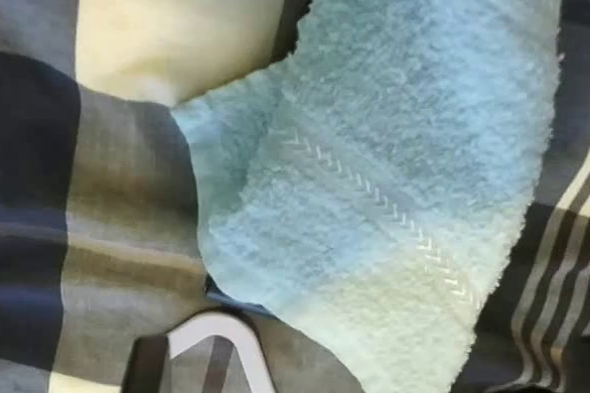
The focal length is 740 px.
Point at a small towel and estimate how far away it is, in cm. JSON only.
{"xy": [400, 164], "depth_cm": 26.8}
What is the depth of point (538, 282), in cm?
32.9
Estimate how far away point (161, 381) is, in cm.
13.6
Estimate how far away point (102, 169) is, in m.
0.311
